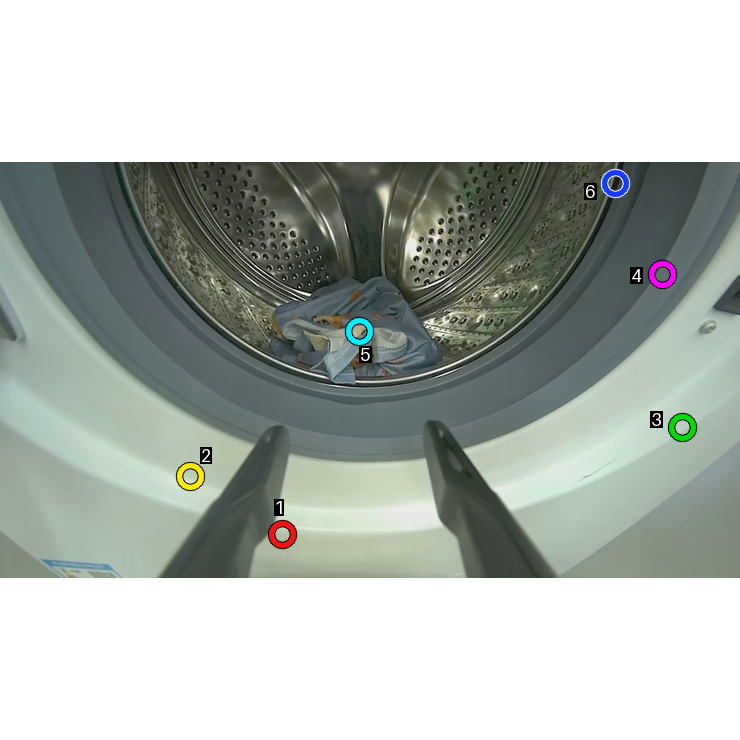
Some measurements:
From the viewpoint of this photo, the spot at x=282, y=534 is 28.2 cm away.
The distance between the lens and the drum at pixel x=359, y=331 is 31.6 cm.
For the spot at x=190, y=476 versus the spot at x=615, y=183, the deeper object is the spot at x=190, y=476.
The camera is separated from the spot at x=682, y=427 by 22.1 cm.
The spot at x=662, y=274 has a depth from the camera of 15.9 cm.
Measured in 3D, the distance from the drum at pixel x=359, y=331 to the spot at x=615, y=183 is 20.8 cm.
